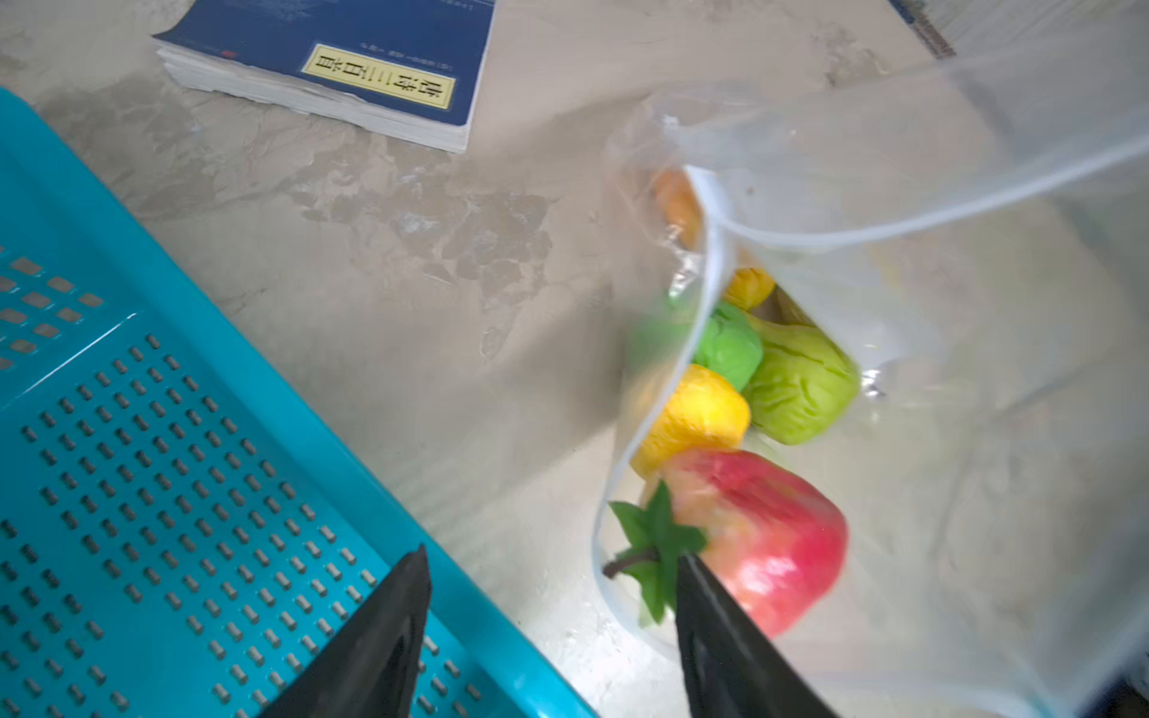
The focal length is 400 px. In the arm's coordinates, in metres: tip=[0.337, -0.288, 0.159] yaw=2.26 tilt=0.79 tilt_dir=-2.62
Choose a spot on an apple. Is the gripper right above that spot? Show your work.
Apple: at (765, 539)
Where the gripper would land: (505, 524)
Gap right in the image ≈ 0.067 m
Gap up in the image ≈ 0.004 m
Image right, in the arm's axes = (cos(yaw), sin(yaw)) = (cos(2.26), sin(2.26)) = (-0.636, 0.772)
Image up, in the arm's axes = (-sin(yaw), cos(yaw)) = (-0.772, -0.636)
Move = gap right * image right + gap up * image up = 0.067 * (-0.636, 0.772) + 0.004 * (-0.772, -0.636) = (-0.046, 0.049) m
New position = tip + move = (0.337, -0.288) + (-0.046, 0.049) = (0.291, -0.239) m
Length of the move = sqrt((-0.046)^2 + 0.049^2) = 0.067 m
Lined up (within 0.02 m)? 0.067 >= 0.02, so no
